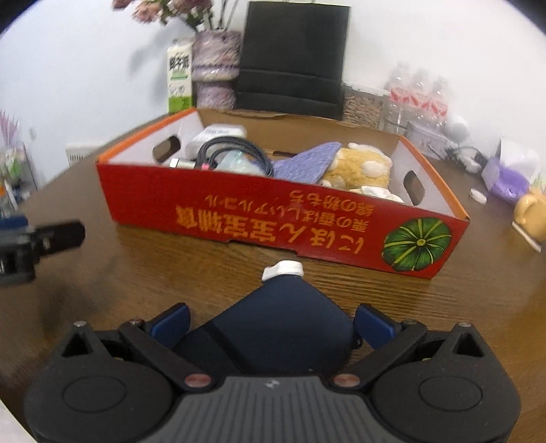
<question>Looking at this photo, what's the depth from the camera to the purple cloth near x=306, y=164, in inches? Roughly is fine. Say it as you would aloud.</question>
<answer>ten inches</answer>
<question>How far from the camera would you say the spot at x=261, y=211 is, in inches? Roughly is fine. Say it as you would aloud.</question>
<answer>seven inches</answer>
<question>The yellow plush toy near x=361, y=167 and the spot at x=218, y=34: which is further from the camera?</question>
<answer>the spot at x=218, y=34</answer>
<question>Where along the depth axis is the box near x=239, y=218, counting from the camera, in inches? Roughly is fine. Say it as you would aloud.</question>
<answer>eight inches</answer>
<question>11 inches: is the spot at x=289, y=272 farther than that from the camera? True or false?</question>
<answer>false</answer>
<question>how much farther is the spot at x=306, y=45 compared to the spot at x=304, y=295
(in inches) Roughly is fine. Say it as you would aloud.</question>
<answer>twelve inches</answer>
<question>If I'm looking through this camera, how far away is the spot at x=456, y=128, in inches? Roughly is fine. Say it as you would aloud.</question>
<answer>twenty inches</answer>
